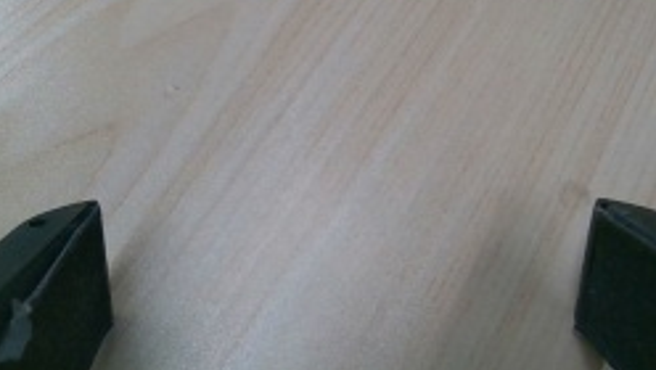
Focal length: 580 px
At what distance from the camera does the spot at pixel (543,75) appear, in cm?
approximately 13.5 centimeters
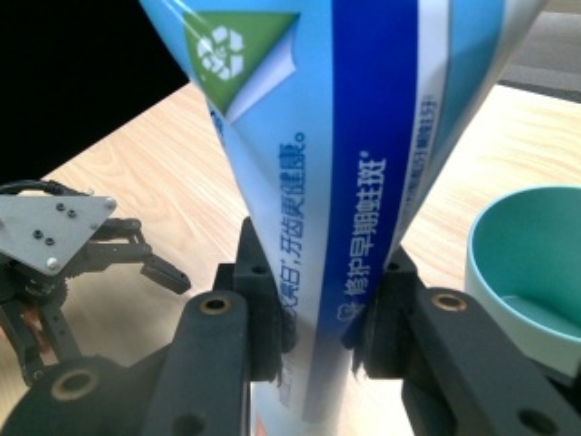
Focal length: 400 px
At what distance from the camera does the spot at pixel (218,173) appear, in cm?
approximately 44.3 centimeters
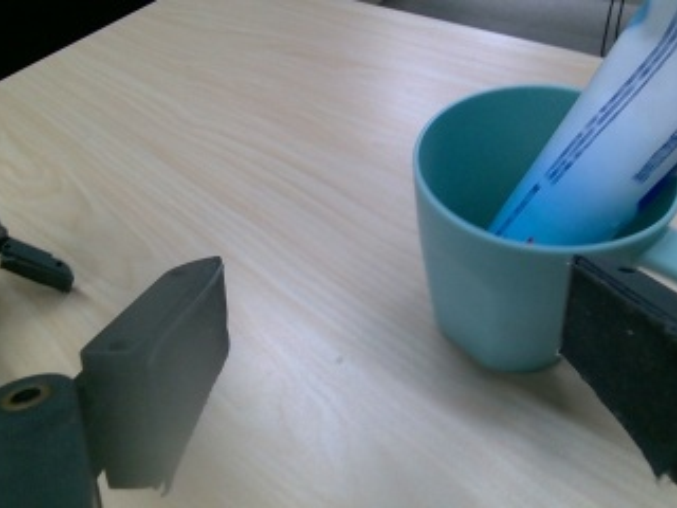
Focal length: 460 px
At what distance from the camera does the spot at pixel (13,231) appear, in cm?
approximately 33.6 centimeters
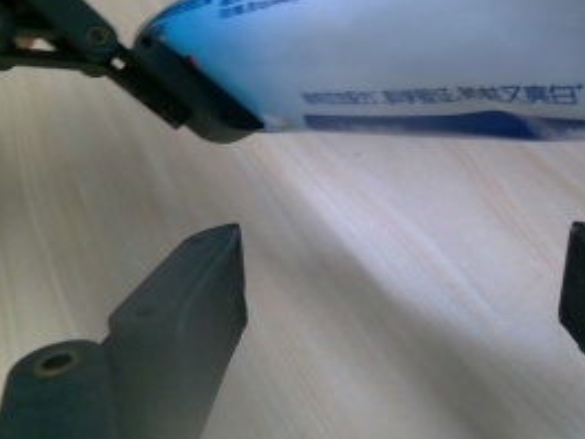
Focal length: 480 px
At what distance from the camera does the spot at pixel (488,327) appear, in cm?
approximately 16.5 centimeters
